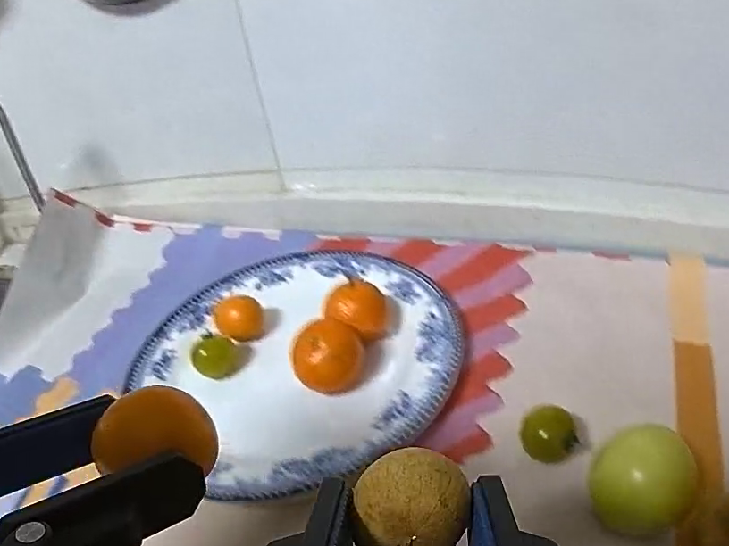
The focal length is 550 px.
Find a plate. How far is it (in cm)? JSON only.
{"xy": [443, 357], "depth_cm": 31.2}
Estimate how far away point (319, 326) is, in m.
0.306
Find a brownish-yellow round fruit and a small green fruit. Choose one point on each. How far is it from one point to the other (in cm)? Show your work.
Brownish-yellow round fruit: at (409, 508), depth: about 10.9 cm
Small green fruit: at (550, 434), depth: about 25.1 cm
Offset across the image: about 6.7 cm
Depth offset = 25.1 - 10.9 = 14.2 cm
Distance = sqrt(offset across the image^2 + depth offset^2) = sqrt(6.7^2 + 14.2^2) = 15.7 cm
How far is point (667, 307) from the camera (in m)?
0.332
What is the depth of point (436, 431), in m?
0.288
